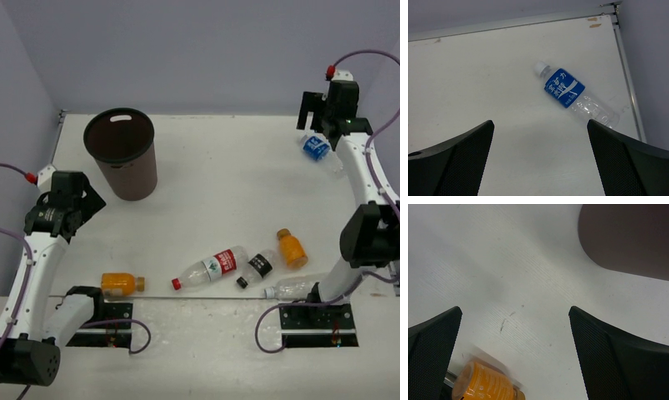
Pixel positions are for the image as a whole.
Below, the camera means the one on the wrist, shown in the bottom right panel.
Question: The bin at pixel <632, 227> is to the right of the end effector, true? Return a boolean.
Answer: True

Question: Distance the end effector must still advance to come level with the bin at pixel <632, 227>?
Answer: ~0.083 m

